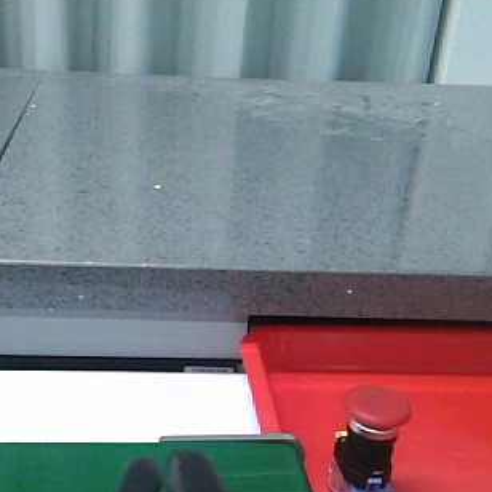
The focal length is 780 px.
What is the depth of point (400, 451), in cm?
53.6
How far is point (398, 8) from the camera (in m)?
1.104
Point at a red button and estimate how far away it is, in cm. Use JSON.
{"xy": [380, 408], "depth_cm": 45.2}
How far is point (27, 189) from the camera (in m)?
0.685
